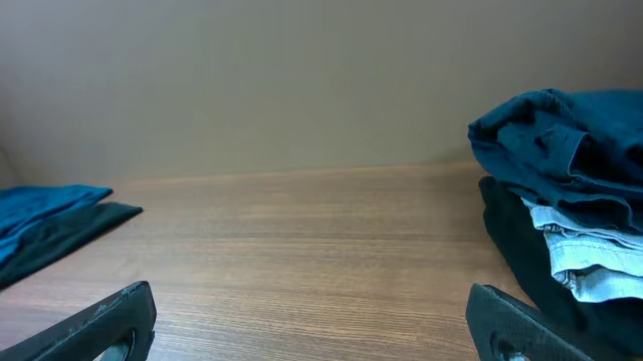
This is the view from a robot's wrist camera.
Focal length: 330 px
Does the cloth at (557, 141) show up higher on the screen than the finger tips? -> Yep
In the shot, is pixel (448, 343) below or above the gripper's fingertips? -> Below
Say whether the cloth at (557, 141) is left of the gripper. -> Nope
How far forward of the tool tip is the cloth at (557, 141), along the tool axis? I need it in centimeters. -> Approximately 21.0 centimeters
